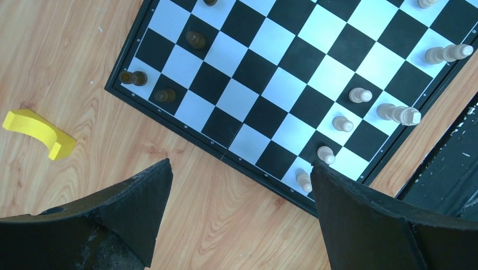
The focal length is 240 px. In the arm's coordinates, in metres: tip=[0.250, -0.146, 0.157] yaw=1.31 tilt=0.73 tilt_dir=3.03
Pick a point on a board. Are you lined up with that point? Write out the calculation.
Board: pixel (261, 85)
Spot straight below the gripper: (256, 134)
Offset right in the image ≈ 0.005 m
Offset up in the image ≈ 0.053 m
Image right, in the arm's axes = (cos(yaw), sin(yaw)) = (cos(1.31), sin(1.31)) = (0.258, 0.966)
Image up, in the arm's axes = (-sin(yaw), cos(yaw)) = (-0.966, 0.258)
Move = offset right × image right + offset up × image up = 0.005 × (0.258, 0.966) + 0.053 × (-0.966, 0.258) = (-0.050, 0.019) m
Target = tip + move = (0.250, -0.146) + (-0.050, 0.019) = (0.200, -0.127) m
Length of the move = √((-0.050)² + 0.019²) = 0.053 m
Lined up (within 0.02 m)? 0.053 ≥ 0.02, so no
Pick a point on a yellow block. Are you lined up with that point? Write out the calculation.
Yellow block: pixel (23, 122)
Spot straight below the gripper: (256, 134)
Offset right in the image ≈ -0.289 m
Offset up in the image ≈ 0.007 m
Image right, in the arm's axes = (cos(yaw), sin(yaw)) = (cos(1.31), sin(1.31)) = (0.258, 0.966)
Image up, in the arm's axes = (-sin(yaw), cos(yaw)) = (-0.966, 0.258)
Move = offset right × image right + offset up × image up = -0.289 × (0.258, 0.966) + 0.007 × (-0.966, 0.258) = (-0.081, -0.277) m
Target = tip + move = (0.250, -0.146) + (-0.081, -0.277) = (0.169, -0.423) m
Length of the move = √((-0.081)² + (-0.277)²) = 0.289 m
Lined up (within 0.02 m)? 0.289 ≥ 0.02, so no
